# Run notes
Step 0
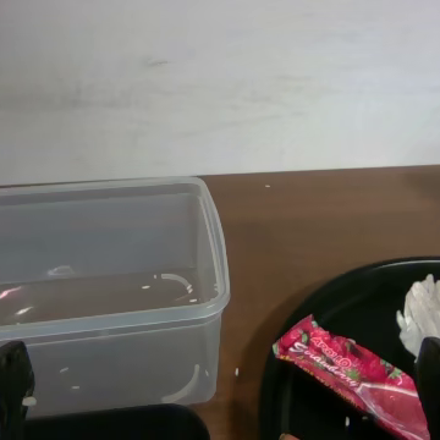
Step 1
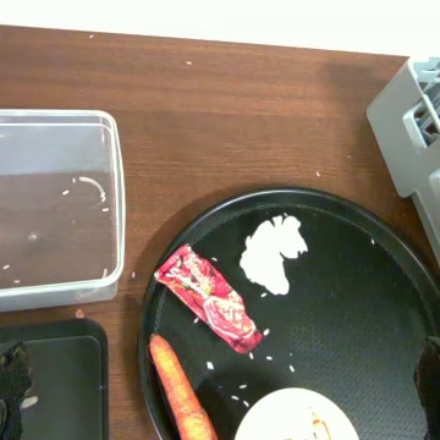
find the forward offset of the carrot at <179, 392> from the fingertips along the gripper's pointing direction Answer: around 19cm
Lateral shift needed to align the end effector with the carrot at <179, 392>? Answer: left 4cm
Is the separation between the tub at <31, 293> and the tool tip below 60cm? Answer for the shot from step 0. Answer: yes
